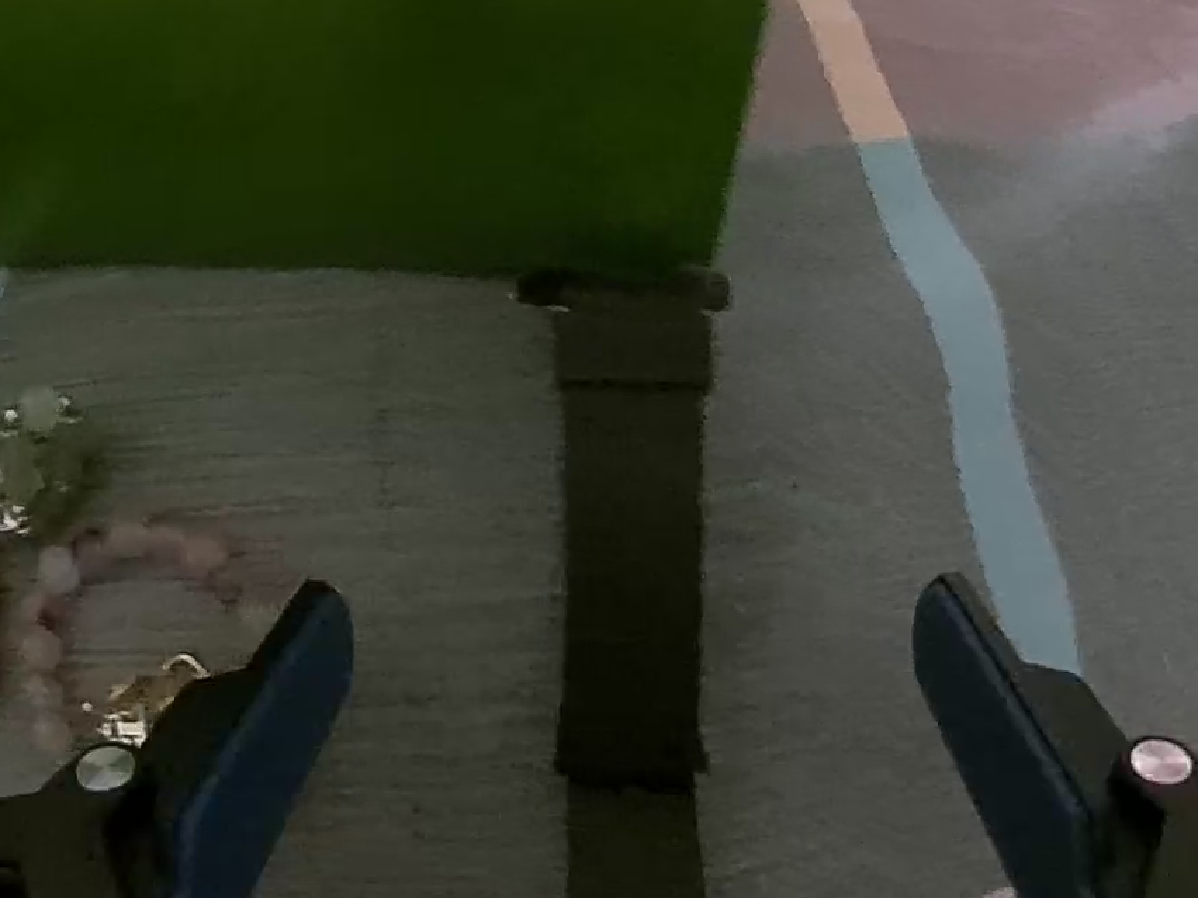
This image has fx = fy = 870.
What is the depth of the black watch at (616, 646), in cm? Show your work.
Real size: about 1.9 cm
Edges: (563, 646), (700, 646)
Size in pixels = 700 - 563 = 137 px
Distance from the camera = focal length * real size / size in pixels = 870 * 1.9 / 137 = 12.1 cm
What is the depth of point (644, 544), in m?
0.121
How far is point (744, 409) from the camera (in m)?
0.151
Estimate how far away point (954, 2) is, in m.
0.224
